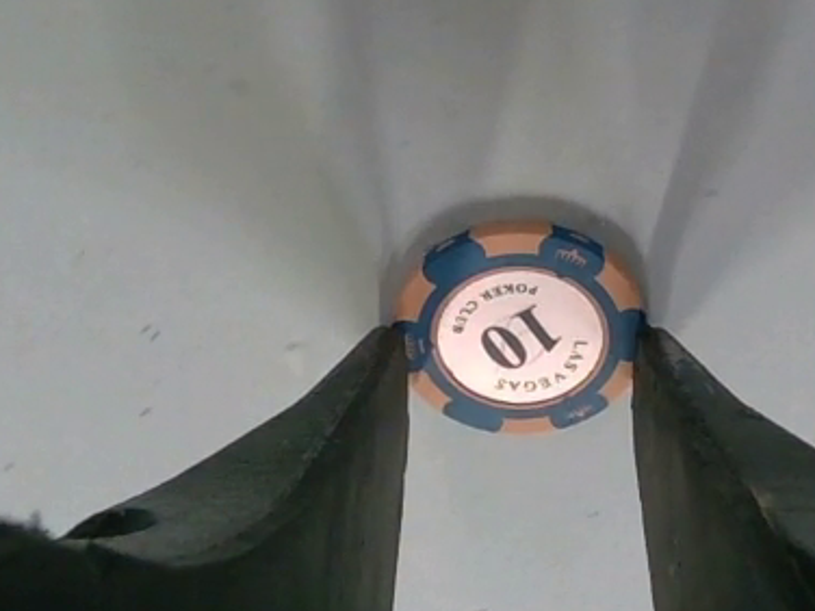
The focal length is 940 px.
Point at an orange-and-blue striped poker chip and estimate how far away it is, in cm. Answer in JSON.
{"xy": [521, 306], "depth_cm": 14.1}
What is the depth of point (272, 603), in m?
0.062
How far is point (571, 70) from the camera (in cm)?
12.7
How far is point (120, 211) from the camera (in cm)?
13.7
